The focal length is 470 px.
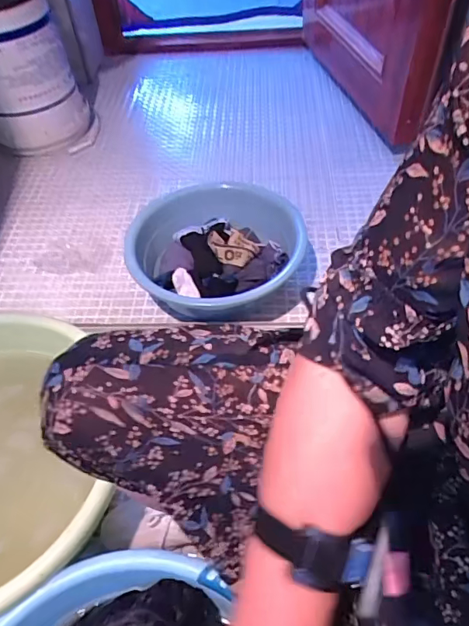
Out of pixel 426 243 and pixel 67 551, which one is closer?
pixel 426 243

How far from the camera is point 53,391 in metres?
0.358

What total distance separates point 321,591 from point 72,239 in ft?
3.326

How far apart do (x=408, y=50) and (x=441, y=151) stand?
3.234ft

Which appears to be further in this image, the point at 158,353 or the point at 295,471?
the point at 158,353

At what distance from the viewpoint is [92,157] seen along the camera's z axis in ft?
4.502

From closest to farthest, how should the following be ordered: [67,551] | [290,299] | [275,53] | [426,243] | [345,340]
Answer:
[426,243]
[345,340]
[67,551]
[290,299]
[275,53]

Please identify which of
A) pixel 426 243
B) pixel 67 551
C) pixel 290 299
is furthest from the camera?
pixel 290 299

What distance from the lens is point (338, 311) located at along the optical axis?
0.294m

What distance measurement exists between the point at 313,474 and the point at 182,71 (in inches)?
64.05

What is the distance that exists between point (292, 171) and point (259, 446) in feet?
3.359

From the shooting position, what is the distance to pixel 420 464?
0.339m

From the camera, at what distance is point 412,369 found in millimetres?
288

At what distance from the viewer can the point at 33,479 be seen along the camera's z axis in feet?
2.161

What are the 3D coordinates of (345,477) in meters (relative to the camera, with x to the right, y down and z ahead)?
(0.070, 0.103, 0.299)

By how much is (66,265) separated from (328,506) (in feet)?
3.051

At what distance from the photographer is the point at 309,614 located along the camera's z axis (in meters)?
0.292

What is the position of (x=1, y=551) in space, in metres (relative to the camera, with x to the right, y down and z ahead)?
(-0.297, 0.304, 0.607)

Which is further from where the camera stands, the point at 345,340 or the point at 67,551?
the point at 67,551

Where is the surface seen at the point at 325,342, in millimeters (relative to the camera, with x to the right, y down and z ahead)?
(60, 20, 311)

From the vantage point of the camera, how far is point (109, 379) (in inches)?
13.72

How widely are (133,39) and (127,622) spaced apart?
174.3 cm

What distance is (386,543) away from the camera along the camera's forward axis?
0.313m
